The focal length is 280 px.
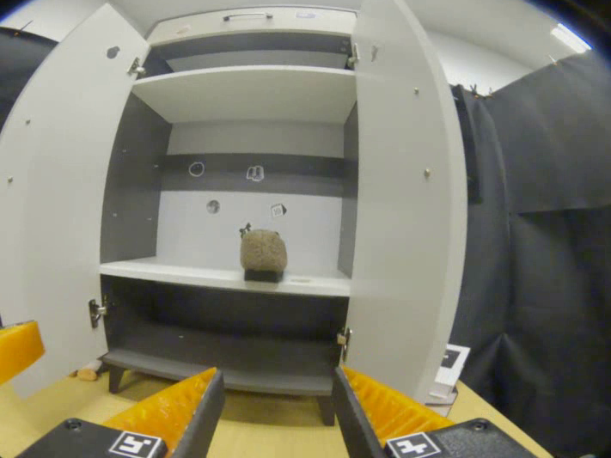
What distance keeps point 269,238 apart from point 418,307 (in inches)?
9.94

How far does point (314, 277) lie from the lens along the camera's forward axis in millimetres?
467

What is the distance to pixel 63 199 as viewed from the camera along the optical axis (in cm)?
30.2

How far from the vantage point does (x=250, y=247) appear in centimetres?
39.5

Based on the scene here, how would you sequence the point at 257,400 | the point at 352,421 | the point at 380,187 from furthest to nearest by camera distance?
the point at 257,400, the point at 380,187, the point at 352,421

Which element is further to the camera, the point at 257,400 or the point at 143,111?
the point at 143,111

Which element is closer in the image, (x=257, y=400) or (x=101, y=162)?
(x=101, y=162)

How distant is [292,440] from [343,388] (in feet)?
1.272

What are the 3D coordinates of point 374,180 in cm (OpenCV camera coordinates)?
(9.0, -7.4, 34.6)

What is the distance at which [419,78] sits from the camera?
20.6cm

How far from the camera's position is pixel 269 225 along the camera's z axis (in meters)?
0.696

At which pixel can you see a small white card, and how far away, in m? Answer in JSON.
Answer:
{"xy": [451, 373], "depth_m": 0.465}

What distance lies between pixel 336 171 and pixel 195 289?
0.500 m

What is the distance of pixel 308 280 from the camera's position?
438 millimetres

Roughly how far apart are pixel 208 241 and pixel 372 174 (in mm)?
495

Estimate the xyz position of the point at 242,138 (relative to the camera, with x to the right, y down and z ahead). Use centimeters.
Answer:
(-16.5, -28.9, 71.3)

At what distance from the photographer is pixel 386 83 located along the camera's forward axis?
29.5 centimetres

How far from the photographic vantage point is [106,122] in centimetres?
38.7
